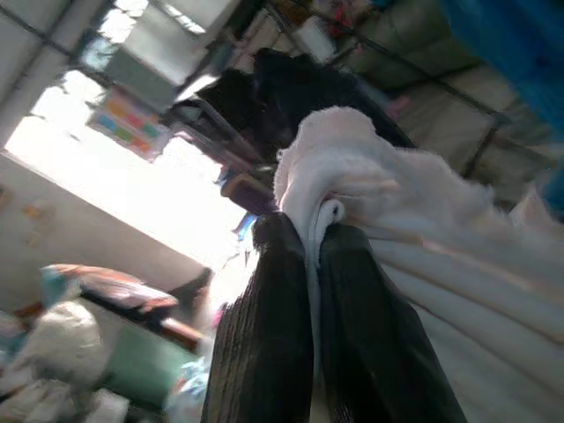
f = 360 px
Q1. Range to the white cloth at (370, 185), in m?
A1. I'd estimate 0.10 m.

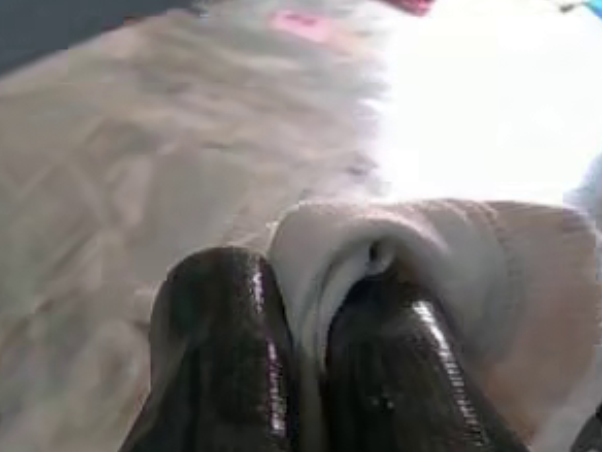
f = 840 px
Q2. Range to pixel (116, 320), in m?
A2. I'd estimate 1.09 m.

